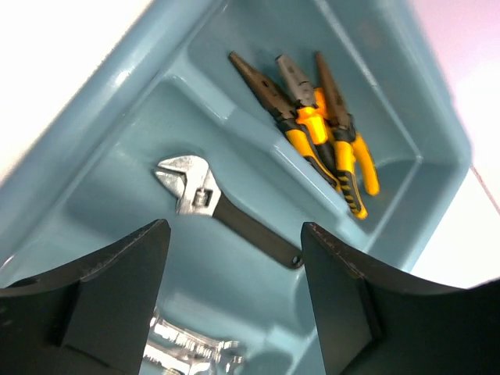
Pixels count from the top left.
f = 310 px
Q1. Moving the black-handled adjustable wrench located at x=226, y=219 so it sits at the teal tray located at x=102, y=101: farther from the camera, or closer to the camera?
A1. closer

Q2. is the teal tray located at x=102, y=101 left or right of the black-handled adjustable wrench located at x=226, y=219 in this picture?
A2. left

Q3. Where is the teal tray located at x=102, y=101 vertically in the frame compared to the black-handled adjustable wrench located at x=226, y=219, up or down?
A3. up

